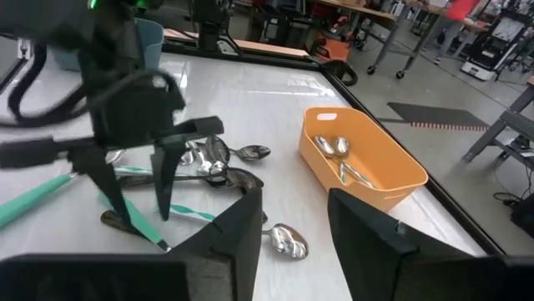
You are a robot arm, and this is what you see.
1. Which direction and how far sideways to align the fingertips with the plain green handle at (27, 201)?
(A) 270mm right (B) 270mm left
(B)
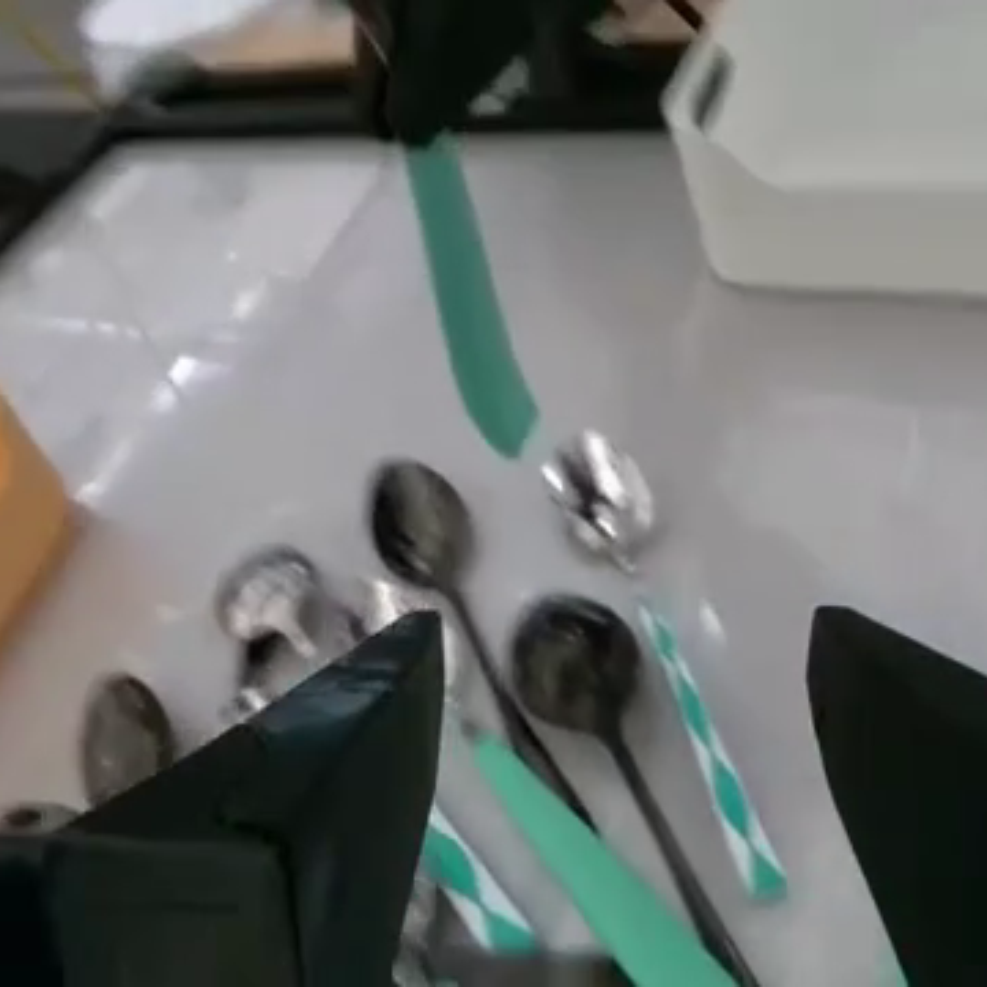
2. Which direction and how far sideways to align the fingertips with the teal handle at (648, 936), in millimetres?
20mm right
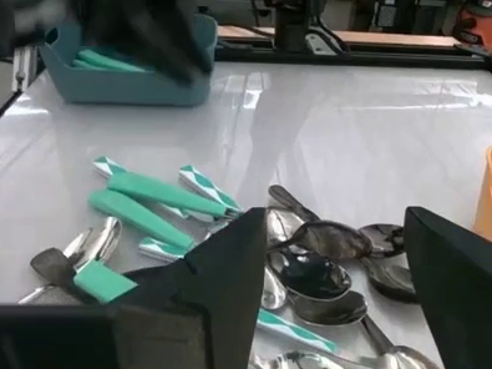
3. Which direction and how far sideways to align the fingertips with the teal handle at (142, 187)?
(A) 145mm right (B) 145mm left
(B)
